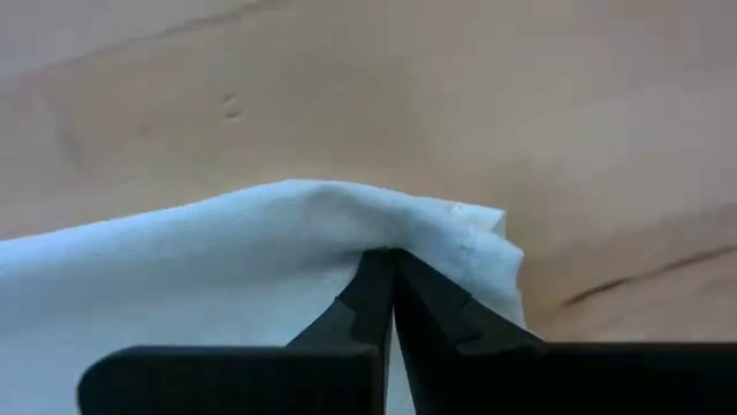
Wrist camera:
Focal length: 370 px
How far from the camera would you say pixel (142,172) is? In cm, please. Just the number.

8.6

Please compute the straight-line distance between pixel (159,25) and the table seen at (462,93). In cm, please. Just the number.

6.9

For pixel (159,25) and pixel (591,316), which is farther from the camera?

pixel (591,316)

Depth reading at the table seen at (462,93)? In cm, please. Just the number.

8.9

